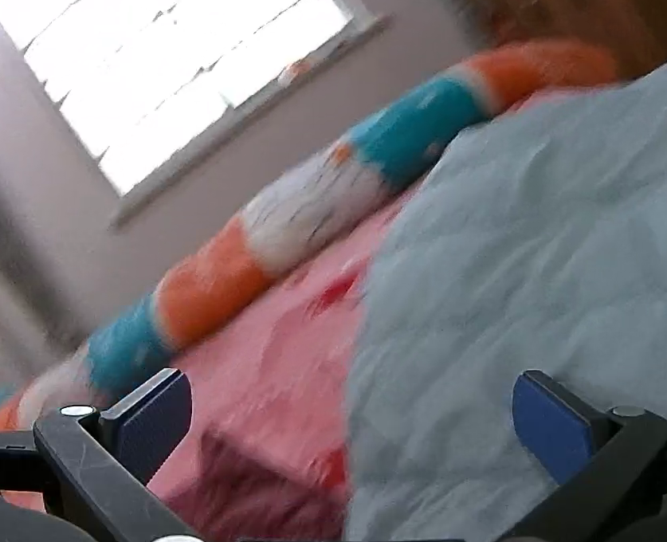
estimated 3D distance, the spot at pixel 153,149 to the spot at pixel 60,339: 90 cm.
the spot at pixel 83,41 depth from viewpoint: 227 cm.
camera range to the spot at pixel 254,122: 229 cm.
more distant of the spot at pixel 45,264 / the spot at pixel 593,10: The spot at pixel 45,264.
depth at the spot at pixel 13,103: 221 cm.
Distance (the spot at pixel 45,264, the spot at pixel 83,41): 98 cm.
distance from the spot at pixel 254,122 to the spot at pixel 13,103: 108 cm.
